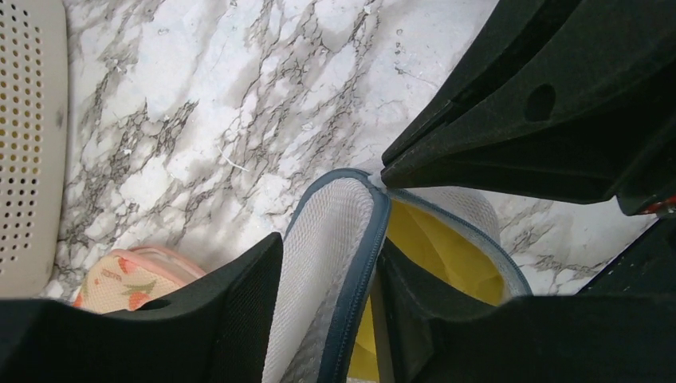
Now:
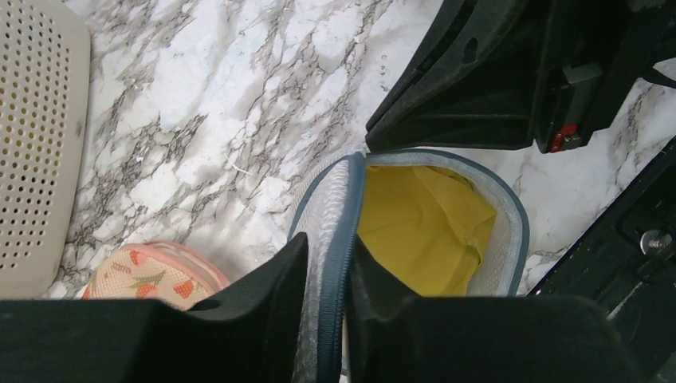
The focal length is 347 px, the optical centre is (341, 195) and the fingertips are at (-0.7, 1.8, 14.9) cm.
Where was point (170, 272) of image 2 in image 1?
[161, 282]
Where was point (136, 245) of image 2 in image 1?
[124, 251]
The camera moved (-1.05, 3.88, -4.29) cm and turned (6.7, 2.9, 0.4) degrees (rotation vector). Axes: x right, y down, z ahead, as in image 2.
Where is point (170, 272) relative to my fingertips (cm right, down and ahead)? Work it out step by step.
In image 1: (161, 282)
Lens distortion: small
Without the rotation = (161, 282) rotated by (-6.7, -2.9, -0.4) degrees = (131, 331)
Parallax in y = 331 - 272 = 59 px
Pixels from centre = 331 - 195 = 136 px
Depth = (focal length * move down - pixels from centre * move ahead) / parallax = (347 * 3.88 - 136 * (-4.29)) / 59 = (1346.36 - (-583.44)) / 59 = 1929.8 / 59 = 32.7 cm
Right of the camera = (x - centre x) * depth / focal length = (170 - 341) * 32.7 / 347 = -16.1 cm
Down from the camera = (y - centre y) * depth / focal length = (272 - 195) * 32.7 / 347 = 7.3 cm
Offset = (right, down, depth) - fingertips = (-16.1, 7.3, 32.7) - (-0.7, 1.8, 14.9) = (-15.4, 5.5, 17.8) cm
Would the fingertips close on that exact spot? no
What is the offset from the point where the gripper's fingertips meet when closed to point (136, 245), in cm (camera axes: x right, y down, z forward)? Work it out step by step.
In image 1: (124, 251)
Lens distortion: small
Without the rotation = (124, 251) rotated by (-6.7, -2.9, -0.4) degrees = (93, 298)
Parallax in y = 298 - 245 = 53 px
Pixels from centre = 298 - 195 = 103 px
Depth = (focal length * move down - pixels from centre * move ahead) / parallax = (347 * 3.88 - 103 * (-4.29)) / 53 = (1346.36 - (-441.87)) / 53 = 1788.23 / 53 = 33.7 cm
Right of the camera ~ -20.1 cm
Down from the camera ~ 4.9 cm
Offset = (right, down, depth) - fingertips = (-20.1, 4.9, 33.7) - (-0.7, 1.8, 14.9) = (-19.4, 3.1, 18.8) cm
Would the fingertips close on that exact spot? no
